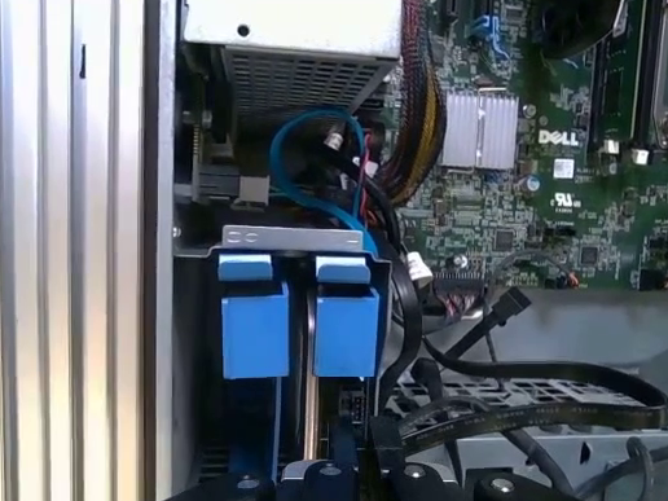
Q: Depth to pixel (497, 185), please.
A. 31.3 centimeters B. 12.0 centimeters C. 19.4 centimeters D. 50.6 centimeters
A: A.
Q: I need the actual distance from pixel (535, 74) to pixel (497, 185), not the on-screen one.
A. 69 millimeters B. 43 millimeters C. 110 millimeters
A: A.
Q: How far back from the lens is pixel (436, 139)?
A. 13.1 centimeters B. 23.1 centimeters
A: B.
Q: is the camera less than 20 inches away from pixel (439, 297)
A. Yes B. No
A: A.
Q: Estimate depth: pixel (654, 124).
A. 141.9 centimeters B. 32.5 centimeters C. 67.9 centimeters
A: B.
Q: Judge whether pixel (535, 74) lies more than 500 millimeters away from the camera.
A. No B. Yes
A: A.
